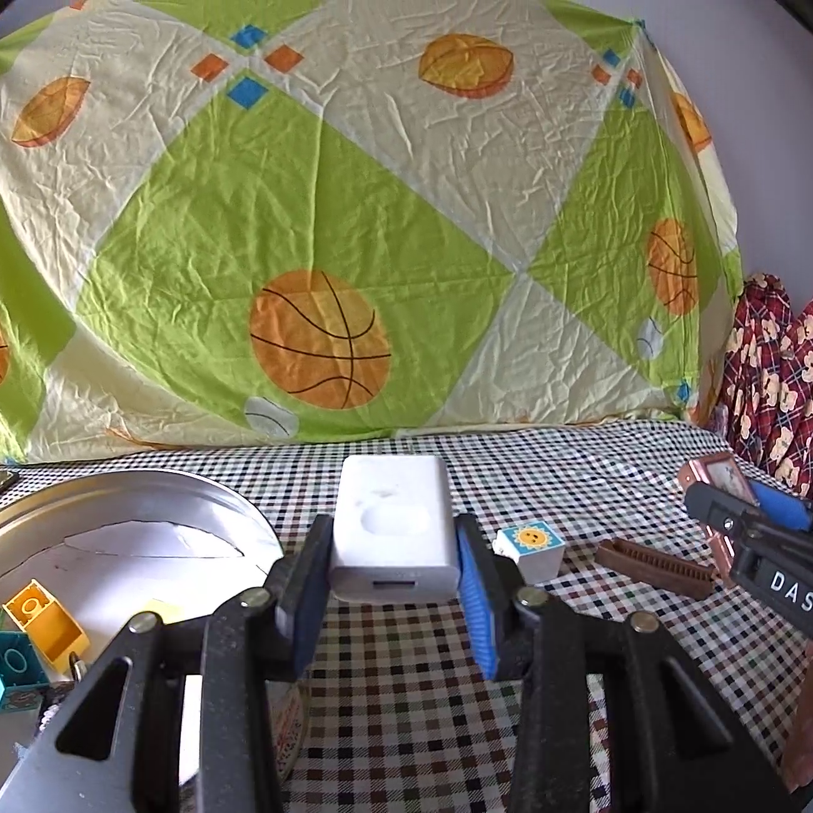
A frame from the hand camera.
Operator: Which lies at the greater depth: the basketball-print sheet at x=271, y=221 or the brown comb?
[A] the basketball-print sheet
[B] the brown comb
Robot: [A] the basketball-print sheet
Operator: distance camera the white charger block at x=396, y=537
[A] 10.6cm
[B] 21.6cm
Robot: [A] 10.6cm
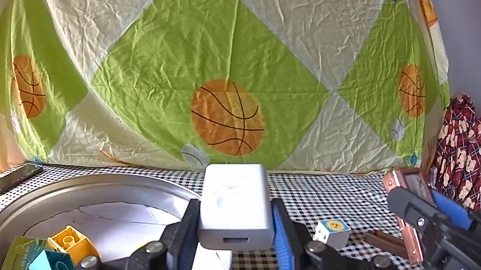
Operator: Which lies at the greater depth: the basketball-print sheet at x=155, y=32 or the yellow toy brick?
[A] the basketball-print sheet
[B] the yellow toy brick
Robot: [A] the basketball-print sheet
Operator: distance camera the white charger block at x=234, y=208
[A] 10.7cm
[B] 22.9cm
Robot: [A] 10.7cm
